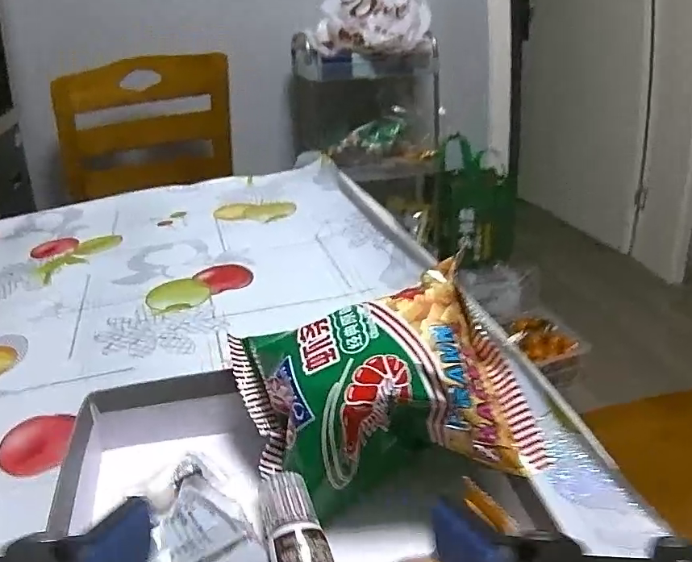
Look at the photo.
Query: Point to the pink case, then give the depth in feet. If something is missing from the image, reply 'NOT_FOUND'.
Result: NOT_FOUND
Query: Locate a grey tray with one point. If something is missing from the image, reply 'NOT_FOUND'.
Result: (153, 410)
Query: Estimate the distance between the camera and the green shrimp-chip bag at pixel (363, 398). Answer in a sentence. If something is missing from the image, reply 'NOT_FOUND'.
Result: Seen from the camera, the green shrimp-chip bag at pixel (363, 398) lies at a depth of 0.7 ft.
